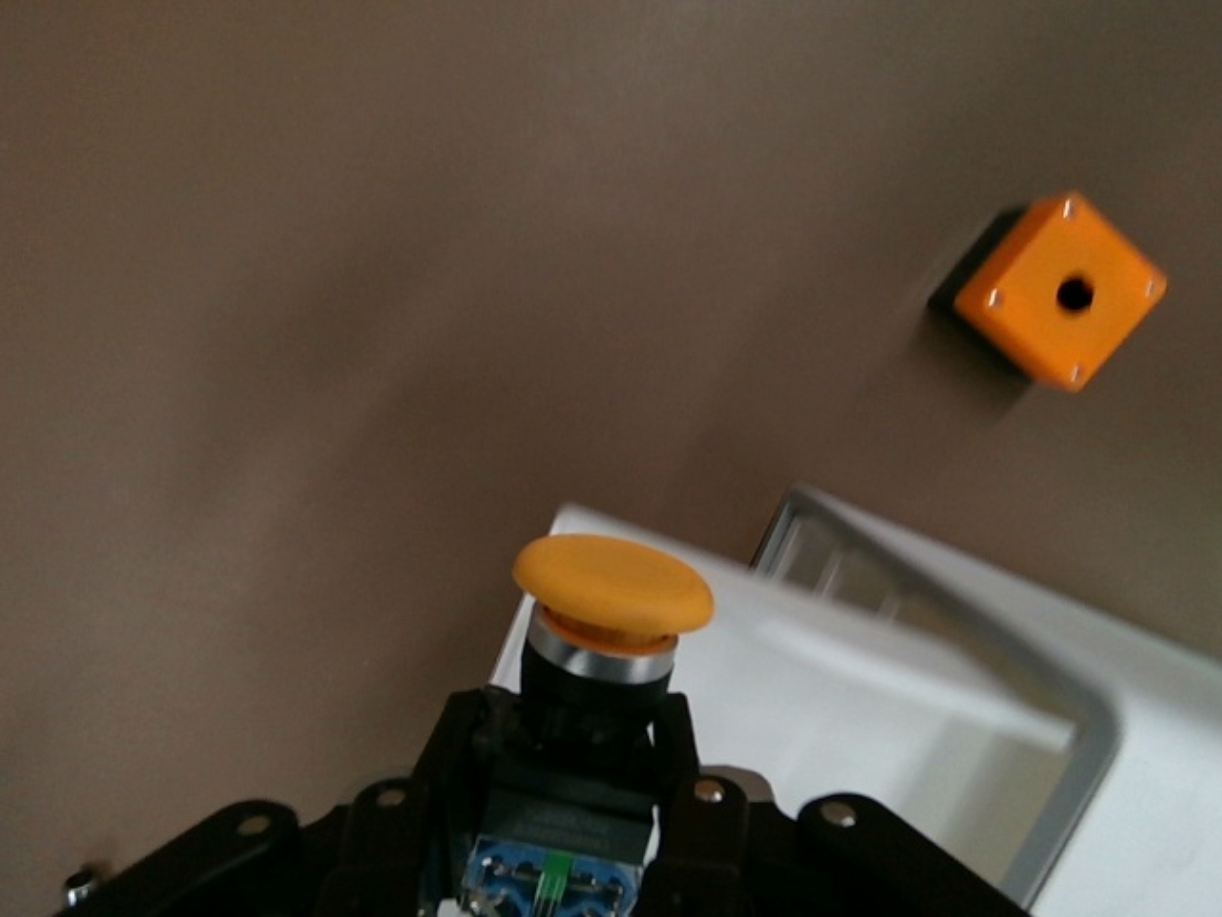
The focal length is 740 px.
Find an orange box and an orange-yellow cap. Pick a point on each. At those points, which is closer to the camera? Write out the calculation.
Orange box: pixel (1062, 287), depth ≈ 39.7 cm
Orange-yellow cap: pixel (613, 583), depth ≈ 13.8 cm
Compare the depths: 13.8 < 39.7
Closer: orange-yellow cap
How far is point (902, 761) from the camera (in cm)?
28.4
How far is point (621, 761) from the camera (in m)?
0.14
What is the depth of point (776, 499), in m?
0.47
